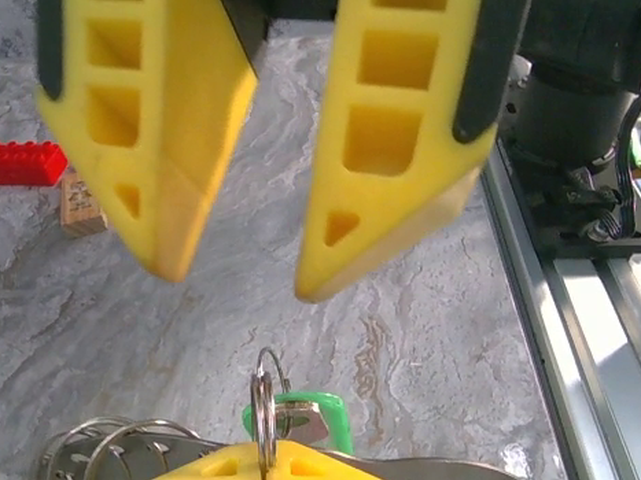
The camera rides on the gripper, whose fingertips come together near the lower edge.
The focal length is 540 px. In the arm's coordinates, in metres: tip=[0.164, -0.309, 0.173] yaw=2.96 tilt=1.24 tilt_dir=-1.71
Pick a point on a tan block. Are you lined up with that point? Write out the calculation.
Tan block: at (81, 203)
Where the gripper would land, going straight down: below the picture
Offset right in the picture ≈ -0.145 m
Offset up in the picture ≈ 0.270 m
Picture right, in the arm's axes = (cos(yaw), sin(yaw)) = (cos(2.96), sin(2.96)) = (-0.984, 0.181)
Picture up, in the arm's axes = (-sin(yaw), cos(yaw)) = (-0.181, -0.984)
Move = offset right · picture right + offset up · picture up = -0.145 · (-0.984, 0.181) + 0.270 · (-0.181, -0.984) = (0.094, -0.292) m
New position = tip + move = (0.164, -0.309) + (0.094, -0.292) = (0.258, -0.601) m
Length of the move = √(0.094² + (-0.292)²) = 0.307 m
Lined up (within 0.02 m)? 0.307 ≥ 0.02, so no
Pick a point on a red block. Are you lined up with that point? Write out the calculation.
Red block: at (22, 161)
Where the gripper would land, going straight down: below the picture
Offset right in the picture ≈ -0.204 m
Offset up in the picture ≈ 0.323 m
Picture right, in the arm's axes = (cos(yaw), sin(yaw)) = (cos(2.96), sin(2.96)) = (-0.984, 0.181)
Picture up, in the arm's axes = (-sin(yaw), cos(yaw)) = (-0.181, -0.984)
Move = offset right · picture right + offset up · picture up = -0.204 · (-0.984, 0.181) + 0.323 · (-0.181, -0.984) = (0.142, -0.355) m
New position = tip + move = (0.164, -0.309) + (0.142, -0.355) = (0.306, -0.664) m
Length of the move = √(0.142² + (-0.355)²) = 0.382 m
Lined up (within 0.02 m)? 0.382 ≥ 0.02, so no
